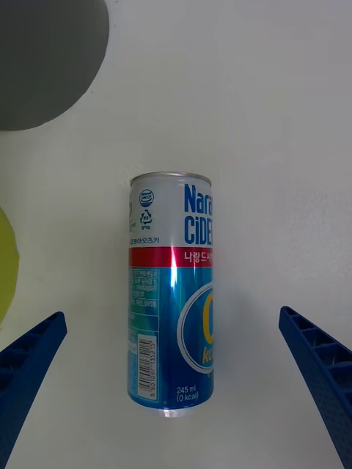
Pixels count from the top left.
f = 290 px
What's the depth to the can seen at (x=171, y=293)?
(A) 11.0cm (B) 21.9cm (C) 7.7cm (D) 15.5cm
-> D
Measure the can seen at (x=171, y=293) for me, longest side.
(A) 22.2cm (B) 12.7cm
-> B
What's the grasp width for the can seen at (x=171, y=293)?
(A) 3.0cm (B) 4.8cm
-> B
